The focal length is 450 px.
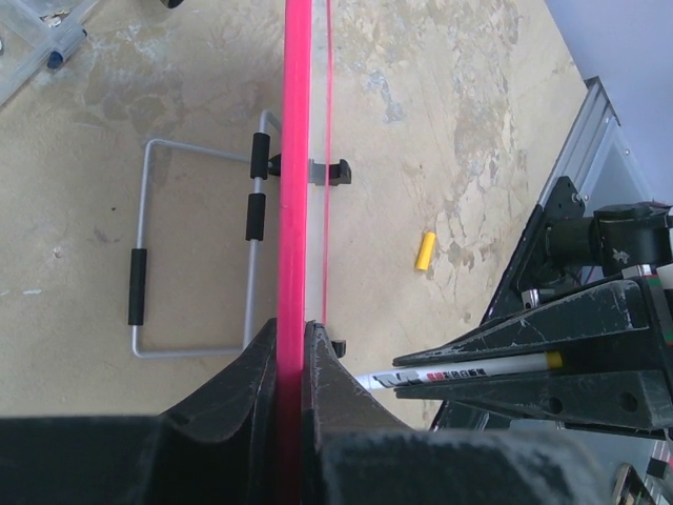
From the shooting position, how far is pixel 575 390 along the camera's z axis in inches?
7.87

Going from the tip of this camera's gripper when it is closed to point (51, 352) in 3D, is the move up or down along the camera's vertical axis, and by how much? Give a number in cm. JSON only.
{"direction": "down", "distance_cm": 3.8}

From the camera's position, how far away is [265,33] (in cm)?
37.5

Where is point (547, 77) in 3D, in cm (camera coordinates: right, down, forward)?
(29.4, -24.4, 63.9)

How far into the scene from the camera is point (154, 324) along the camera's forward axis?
31.4 cm

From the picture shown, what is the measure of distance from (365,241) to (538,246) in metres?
0.28

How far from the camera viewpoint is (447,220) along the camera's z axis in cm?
50.4

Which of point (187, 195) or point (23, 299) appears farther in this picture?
point (187, 195)

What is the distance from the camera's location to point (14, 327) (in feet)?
0.87

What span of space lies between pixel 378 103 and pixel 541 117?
30.0 centimetres

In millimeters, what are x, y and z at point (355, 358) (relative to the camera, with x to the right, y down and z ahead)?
(18, 99, 422)

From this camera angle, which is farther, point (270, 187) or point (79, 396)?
point (270, 187)

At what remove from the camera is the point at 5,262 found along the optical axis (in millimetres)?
263

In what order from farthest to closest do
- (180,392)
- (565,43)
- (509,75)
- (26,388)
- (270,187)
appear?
(565,43) > (509,75) > (270,187) > (180,392) > (26,388)

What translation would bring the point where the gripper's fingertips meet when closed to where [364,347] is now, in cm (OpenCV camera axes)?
(4.0, 6.5, 28.1)

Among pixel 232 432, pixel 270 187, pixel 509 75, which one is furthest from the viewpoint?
pixel 509 75

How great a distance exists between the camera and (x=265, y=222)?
1.213ft

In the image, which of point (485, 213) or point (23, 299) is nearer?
point (23, 299)

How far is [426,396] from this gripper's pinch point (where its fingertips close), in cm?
12.1

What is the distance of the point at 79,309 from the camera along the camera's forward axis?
286 millimetres

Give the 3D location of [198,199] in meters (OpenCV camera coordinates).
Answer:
(-0.104, -0.040, 0.336)

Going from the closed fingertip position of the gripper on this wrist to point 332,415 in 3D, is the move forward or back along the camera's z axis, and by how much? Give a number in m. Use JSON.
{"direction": "back", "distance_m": 0.072}

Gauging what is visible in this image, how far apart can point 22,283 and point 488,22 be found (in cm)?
56.6

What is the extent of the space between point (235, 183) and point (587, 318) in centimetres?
25.9

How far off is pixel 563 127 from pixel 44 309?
67.6 centimetres

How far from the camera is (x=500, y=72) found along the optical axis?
1.876 feet

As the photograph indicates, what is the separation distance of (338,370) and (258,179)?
0.28 meters
